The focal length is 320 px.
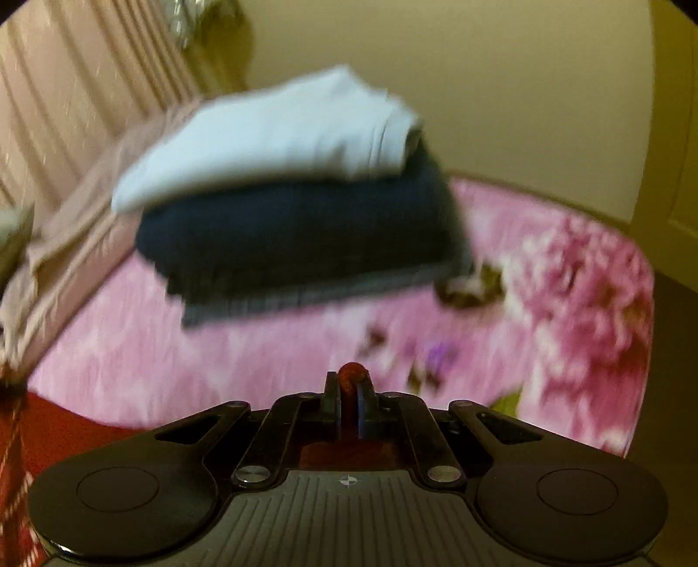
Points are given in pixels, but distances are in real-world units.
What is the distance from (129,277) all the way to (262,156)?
0.431 metres

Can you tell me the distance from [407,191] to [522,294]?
123mm

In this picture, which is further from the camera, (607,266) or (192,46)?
(192,46)

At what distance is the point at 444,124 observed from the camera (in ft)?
3.633

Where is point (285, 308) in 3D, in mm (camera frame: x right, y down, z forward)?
(-57, 7, 296)

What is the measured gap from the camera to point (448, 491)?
0.052 m

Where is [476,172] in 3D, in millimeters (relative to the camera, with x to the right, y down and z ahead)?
(528, -524, 1185)

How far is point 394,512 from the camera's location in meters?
0.046

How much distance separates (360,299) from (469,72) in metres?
1.064

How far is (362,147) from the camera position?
20.6 cm

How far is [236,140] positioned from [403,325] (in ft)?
0.661

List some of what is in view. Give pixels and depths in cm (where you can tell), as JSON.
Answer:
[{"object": "red sweater fabric", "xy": [351, 375]}, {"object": "beige headboard", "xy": [66, 109]}, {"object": "pink cover", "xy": [567, 305], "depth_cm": 21.4}]

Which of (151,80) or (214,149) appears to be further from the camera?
(151,80)

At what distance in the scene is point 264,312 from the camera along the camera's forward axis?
30.3 cm

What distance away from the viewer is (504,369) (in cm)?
20.1

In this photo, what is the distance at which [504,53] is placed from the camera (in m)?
0.727

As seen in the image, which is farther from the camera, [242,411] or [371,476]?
[242,411]

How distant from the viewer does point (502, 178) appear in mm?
1118
